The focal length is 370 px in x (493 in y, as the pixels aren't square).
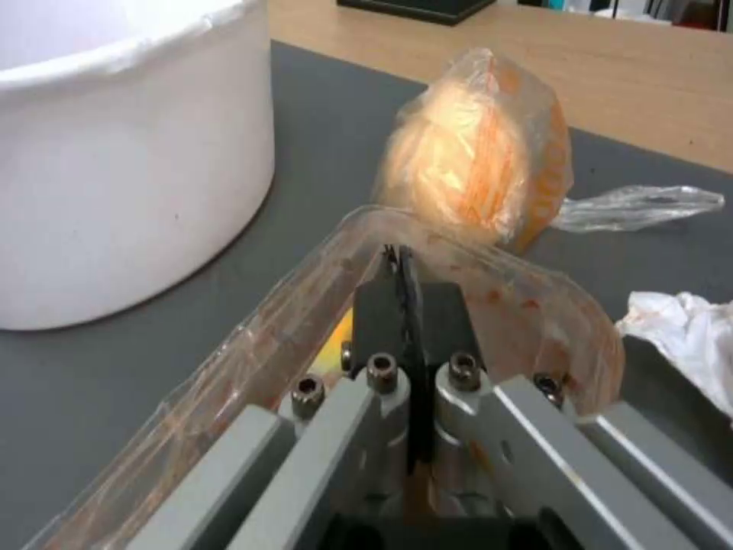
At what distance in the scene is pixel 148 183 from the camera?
15.6 cm

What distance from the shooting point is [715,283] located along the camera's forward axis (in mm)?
173

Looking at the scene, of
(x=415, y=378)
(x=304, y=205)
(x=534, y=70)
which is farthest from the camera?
(x=534, y=70)

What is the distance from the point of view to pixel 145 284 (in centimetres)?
17.9

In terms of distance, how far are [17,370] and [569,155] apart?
276mm

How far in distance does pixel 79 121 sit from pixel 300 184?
0.131m

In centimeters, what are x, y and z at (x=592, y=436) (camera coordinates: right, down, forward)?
(4.4, 2.4, 7.2)

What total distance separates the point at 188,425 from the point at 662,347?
0.565 feet

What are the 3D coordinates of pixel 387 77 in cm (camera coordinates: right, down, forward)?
(1.9, -14.2, 35.9)

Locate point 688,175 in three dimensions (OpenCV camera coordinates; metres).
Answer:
(0.197, -0.045, 0.226)

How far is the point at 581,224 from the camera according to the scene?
0.202m

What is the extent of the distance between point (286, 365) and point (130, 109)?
0.312 ft

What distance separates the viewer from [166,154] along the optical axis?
155mm

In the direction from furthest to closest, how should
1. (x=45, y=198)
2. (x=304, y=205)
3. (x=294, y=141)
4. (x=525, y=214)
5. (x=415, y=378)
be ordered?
(x=294, y=141) → (x=304, y=205) → (x=525, y=214) → (x=45, y=198) → (x=415, y=378)

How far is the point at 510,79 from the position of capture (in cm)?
17.6

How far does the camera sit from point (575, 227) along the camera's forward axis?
0.201m

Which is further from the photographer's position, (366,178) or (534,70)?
(534,70)

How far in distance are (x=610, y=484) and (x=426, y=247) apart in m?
0.125

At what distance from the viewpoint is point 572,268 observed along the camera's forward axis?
0.184 meters

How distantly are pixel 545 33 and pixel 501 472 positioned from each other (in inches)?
17.98

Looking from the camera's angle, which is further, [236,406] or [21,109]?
[236,406]

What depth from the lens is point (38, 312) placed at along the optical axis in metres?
0.167

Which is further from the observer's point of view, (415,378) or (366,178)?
(366,178)
